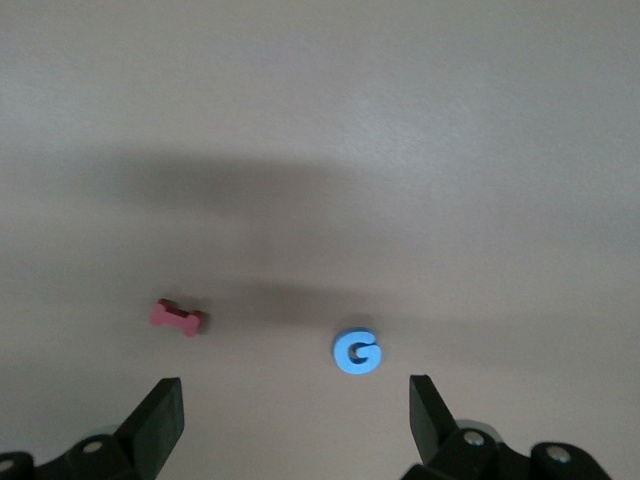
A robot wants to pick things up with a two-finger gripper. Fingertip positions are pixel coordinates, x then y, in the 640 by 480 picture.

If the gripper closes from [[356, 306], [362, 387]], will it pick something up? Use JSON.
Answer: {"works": true}

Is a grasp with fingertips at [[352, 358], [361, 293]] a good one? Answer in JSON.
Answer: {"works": false, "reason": "finger_hits_object"}

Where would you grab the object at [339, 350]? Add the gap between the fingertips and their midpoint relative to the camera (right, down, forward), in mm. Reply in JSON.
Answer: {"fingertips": [[319, 354], [394, 341]], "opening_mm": 53, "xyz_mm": [24, 73, 267]}

